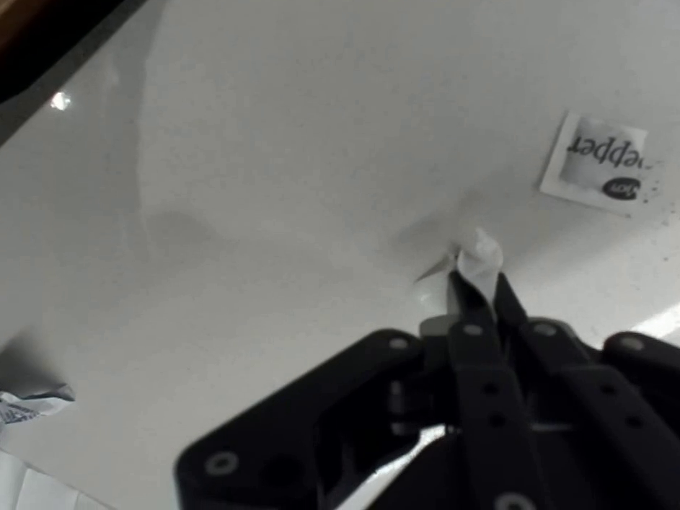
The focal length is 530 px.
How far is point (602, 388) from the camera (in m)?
0.097
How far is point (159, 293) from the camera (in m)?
0.203
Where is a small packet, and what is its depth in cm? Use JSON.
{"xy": [482, 260], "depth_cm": 17.4}
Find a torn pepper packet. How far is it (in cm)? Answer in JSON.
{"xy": [599, 163], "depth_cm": 16.3}
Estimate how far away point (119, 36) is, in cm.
17.8
